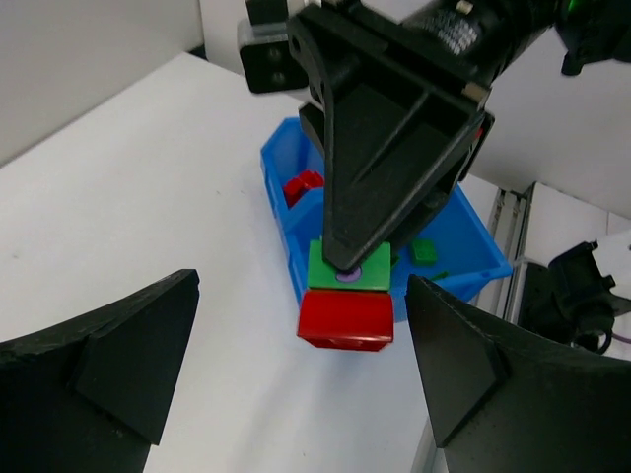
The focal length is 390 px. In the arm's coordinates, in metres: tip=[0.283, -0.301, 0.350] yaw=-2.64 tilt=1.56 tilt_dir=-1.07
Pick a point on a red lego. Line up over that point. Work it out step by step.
Red lego: pixel (338, 319)
Spot straight below the gripper: (299, 283)
Error right in the picture ≈ 0.014 m
Error up in the picture ≈ -0.018 m
Picture right, in the arm's axes = (cos(yaw), sin(yaw)) = (cos(-2.64), sin(-2.64)) = (-0.877, -0.481)
Picture up, in the arm's axes = (-sin(yaw), cos(yaw)) = (0.481, -0.877)
Move = error right × picture right + error up × picture up = 0.014 × (-0.877, -0.481) + (-0.018) × (0.481, -0.877) = (-0.021, 0.009) m
New position = tip + move = (0.283, -0.301) + (-0.021, 0.009) = (0.262, -0.292) m
Length of the move = √((-0.021)² + 0.009²) = 0.023 m
Lined up to begin with (within 0.02 m)? 0.023 ≥ 0.02, so no
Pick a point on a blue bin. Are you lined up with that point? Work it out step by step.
Blue bin: pixel (474, 261)
Spot straight below the gripper: (299, 283)
Error right in the picture ≈ 0.237 m
Error up in the picture ≈ 0.210 m
Picture right, in the arm's axes = (cos(yaw), sin(yaw)) = (cos(-2.64), sin(-2.64)) = (-0.877, -0.481)
Picture up, in the arm's axes = (-sin(yaw), cos(yaw)) = (0.481, -0.877)
Move = error right × picture right + error up × picture up = 0.237 × (-0.877, -0.481) + 0.210 × (0.481, -0.877) = (-0.107, -0.298) m
New position = tip + move = (0.283, -0.301) + (-0.107, -0.298) = (0.176, -0.599) m
Length of the move = √((-0.107)² + (-0.298)²) = 0.317 m
Lined up (within 0.02 m)? 0.317 ≥ 0.02, so no
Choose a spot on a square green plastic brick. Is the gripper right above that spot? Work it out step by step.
Square green plastic brick: pixel (424, 255)
Spot straight below the gripper: (299, 283)
Error right in the picture ≈ 0.195 m
Error up in the picture ≈ 0.252 m
Picture right, in the arm's axes = (cos(yaw), sin(yaw)) = (cos(-2.64), sin(-2.64)) = (-0.877, -0.481)
Picture up, in the arm's axes = (-sin(yaw), cos(yaw)) = (0.481, -0.877)
Move = error right × picture right + error up × picture up = 0.195 × (-0.877, -0.481) + 0.252 × (0.481, -0.877) = (-0.050, -0.315) m
New position = tip + move = (0.283, -0.301) + (-0.050, -0.315) = (0.233, -0.616) m
Length of the move = √((-0.050)² + (-0.315)²) = 0.319 m
Lined up (within 0.02 m)? 0.319 ≥ 0.02, so no
